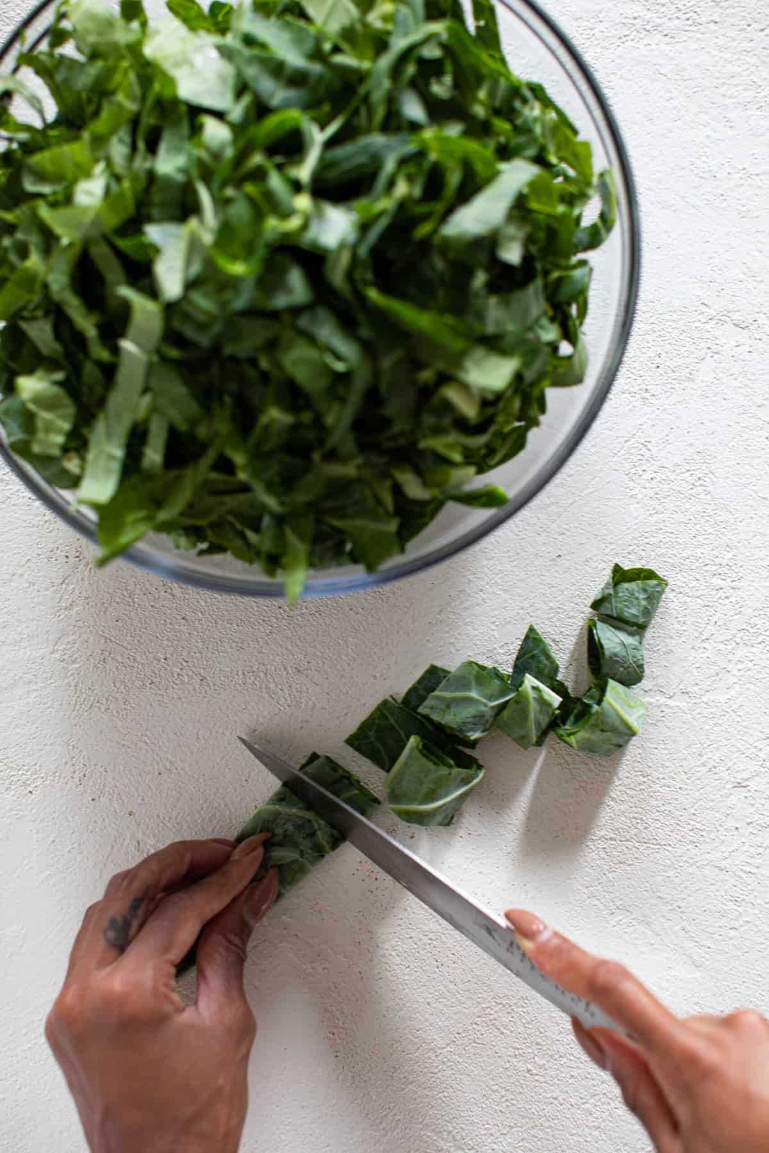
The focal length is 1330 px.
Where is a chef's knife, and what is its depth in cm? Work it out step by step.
Pixel: (430, 889)
Edges: (243, 740), (620, 1031)
Size in pixels = √((620 - 243)² + (1031 - 740)²) = 476 px
Actual size ≈ 18.5 cm
Distance = focal length · actual size / size in pixels = 1330 · 18.5 / 476 = 51.7 cm
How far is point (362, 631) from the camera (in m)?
0.549
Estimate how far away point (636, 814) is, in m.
0.549
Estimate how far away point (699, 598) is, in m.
0.551
